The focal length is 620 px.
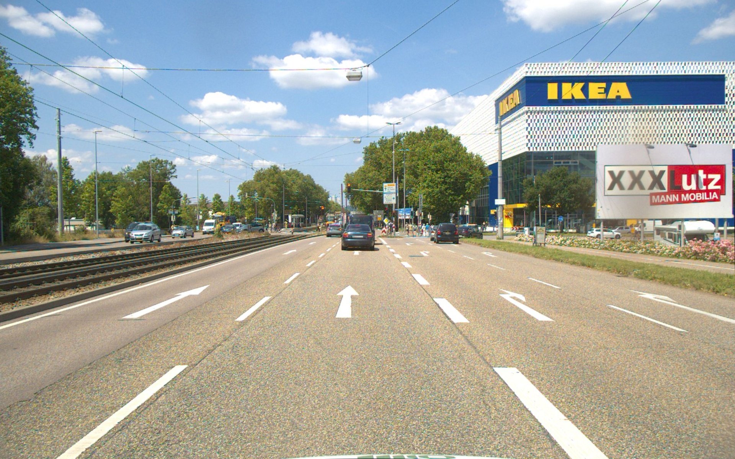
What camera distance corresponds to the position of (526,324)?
30.8ft

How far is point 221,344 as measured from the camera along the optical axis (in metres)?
7.71

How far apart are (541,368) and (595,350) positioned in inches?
53.3

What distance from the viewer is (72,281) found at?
57.1 feet

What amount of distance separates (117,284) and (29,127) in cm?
3245

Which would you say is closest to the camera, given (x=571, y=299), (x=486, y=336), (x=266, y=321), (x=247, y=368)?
(x=247, y=368)

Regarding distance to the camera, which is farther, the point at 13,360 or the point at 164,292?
the point at 164,292

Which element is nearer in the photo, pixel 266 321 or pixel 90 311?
pixel 266 321

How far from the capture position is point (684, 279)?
52.8 ft

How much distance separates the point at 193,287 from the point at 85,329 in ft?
18.0

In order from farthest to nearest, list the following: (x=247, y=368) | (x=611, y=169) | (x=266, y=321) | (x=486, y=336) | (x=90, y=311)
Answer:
(x=611, y=169), (x=90, y=311), (x=266, y=321), (x=486, y=336), (x=247, y=368)

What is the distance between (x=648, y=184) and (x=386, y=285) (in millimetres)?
27540

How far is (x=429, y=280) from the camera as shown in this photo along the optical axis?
16146 mm

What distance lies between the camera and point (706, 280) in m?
15.4

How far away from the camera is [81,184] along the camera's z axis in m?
65.3

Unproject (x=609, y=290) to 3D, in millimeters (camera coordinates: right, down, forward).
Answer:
(5541, 1448, 14498)

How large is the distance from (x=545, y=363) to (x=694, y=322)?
4.51 metres

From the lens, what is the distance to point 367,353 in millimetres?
7236

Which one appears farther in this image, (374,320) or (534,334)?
(374,320)

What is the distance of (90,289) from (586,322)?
11.0m

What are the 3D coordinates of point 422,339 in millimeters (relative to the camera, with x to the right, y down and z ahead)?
(640, 1427, 8123)

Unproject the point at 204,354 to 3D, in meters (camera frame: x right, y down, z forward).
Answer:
(-1.98, 1.44, 7.23)

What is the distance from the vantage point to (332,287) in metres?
14.5
